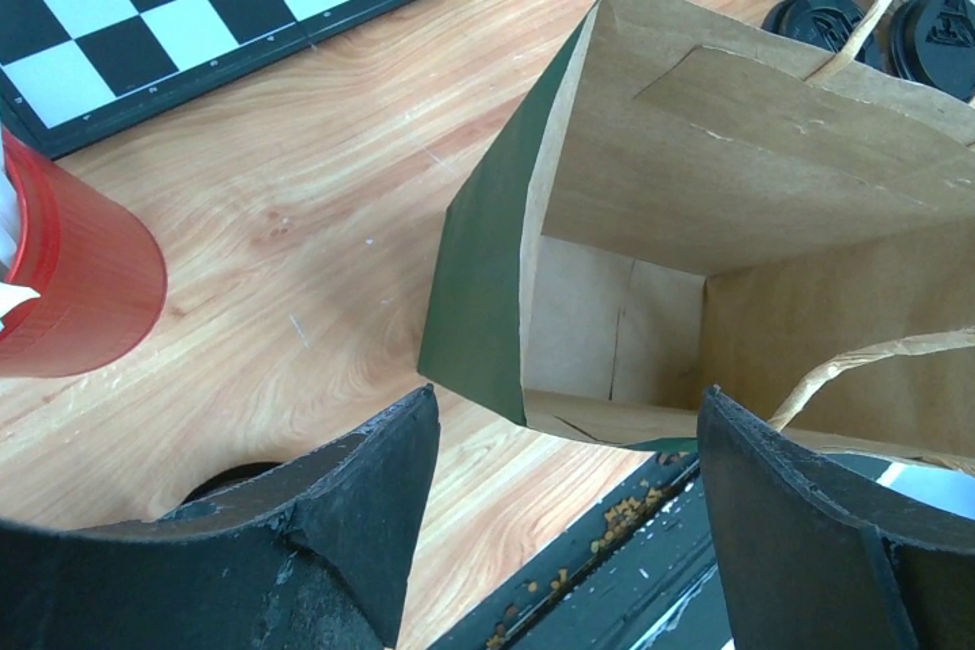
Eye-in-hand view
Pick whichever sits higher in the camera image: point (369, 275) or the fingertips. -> Point (369, 275).
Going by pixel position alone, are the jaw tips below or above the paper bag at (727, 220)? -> Below.
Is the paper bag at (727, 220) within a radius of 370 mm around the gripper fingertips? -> Yes.
